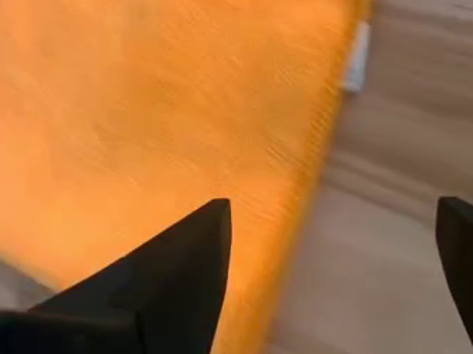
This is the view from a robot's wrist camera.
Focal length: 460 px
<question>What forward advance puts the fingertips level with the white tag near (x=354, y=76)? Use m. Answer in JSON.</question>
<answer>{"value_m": 0.048}</answer>
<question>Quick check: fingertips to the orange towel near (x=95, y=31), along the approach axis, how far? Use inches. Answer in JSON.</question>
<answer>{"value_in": 3.2}</answer>
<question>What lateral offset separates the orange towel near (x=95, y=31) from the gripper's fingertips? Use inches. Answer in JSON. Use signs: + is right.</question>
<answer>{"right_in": -3.5}</answer>
